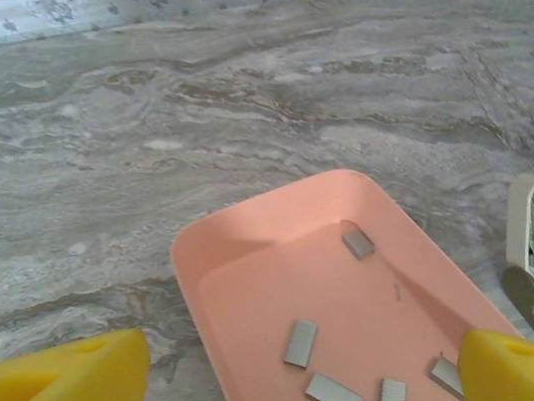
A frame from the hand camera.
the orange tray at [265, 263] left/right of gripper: left
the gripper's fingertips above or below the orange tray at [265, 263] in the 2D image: below
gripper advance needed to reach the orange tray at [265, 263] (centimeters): 14.5
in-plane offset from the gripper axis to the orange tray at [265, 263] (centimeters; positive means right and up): [-2.4, -7.4]
